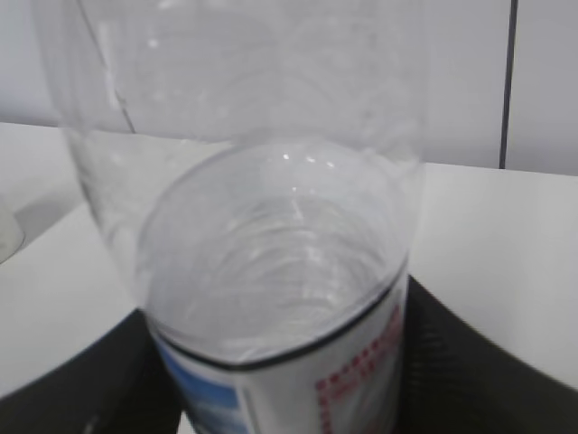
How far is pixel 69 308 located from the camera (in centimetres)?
30.7

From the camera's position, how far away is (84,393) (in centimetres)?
6.5

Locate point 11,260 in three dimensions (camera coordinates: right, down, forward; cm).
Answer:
(-23.0, 5.0, 36.7)

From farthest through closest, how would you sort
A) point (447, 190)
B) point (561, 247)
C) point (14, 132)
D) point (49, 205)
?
point (14, 132) → point (49, 205) → point (447, 190) → point (561, 247)

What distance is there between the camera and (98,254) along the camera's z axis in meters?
0.352

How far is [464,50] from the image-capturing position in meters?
0.318

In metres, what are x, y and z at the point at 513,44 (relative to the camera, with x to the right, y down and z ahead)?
(0.151, -0.105, 0.303)

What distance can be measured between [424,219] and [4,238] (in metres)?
0.325

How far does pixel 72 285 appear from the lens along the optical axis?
12.91 inches

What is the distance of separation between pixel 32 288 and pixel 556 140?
0.402 metres

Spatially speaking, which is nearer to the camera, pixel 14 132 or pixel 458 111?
pixel 458 111

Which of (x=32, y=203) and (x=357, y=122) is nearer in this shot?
(x=357, y=122)

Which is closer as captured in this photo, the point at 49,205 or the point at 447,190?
the point at 447,190

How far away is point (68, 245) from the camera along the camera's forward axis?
0.371 m

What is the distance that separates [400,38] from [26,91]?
51.2cm

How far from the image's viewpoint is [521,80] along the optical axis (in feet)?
1.029

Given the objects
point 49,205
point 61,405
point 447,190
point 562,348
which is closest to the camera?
point 61,405

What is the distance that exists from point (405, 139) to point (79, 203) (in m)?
0.306

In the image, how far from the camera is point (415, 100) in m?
0.354

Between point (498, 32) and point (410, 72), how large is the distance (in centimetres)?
6.6

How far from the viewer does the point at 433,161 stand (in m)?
0.382

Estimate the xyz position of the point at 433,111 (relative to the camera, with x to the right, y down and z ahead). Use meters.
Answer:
(0.114, -0.071, 0.355)

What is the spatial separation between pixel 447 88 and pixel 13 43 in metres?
0.517
